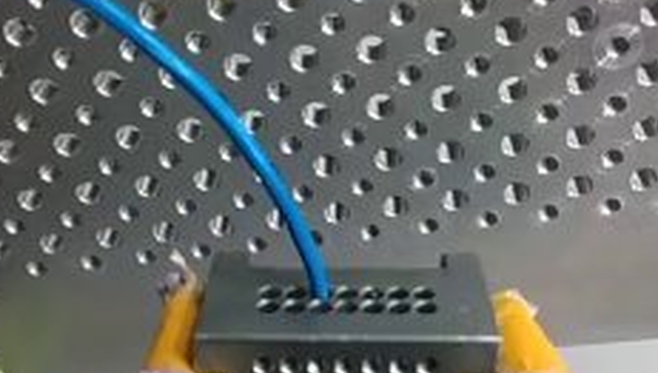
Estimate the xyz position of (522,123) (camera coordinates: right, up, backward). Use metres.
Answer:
(0.060, 0.019, -0.265)

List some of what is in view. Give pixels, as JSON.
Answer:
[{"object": "dark grey connector", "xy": [343, 314]}]

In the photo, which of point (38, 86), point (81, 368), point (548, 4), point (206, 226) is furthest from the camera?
point (81, 368)

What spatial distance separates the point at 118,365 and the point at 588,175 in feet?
0.634

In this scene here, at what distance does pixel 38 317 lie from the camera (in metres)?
0.324

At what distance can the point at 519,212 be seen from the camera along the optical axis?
28.6 centimetres

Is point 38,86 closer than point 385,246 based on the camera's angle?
Yes

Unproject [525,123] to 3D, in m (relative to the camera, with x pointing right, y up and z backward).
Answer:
(0.061, 0.019, -0.265)

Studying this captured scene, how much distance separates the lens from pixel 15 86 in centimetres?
26.1

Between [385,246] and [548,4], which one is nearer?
[548,4]

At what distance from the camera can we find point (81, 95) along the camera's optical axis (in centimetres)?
26.2

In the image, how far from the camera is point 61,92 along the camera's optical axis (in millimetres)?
262

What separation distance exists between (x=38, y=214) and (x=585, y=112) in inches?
7.18

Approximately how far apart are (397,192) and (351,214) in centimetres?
1.8

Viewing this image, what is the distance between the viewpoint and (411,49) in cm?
25.0

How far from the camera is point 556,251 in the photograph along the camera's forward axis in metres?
0.297

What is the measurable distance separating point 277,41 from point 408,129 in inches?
2.01

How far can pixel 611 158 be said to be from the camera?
0.901 feet
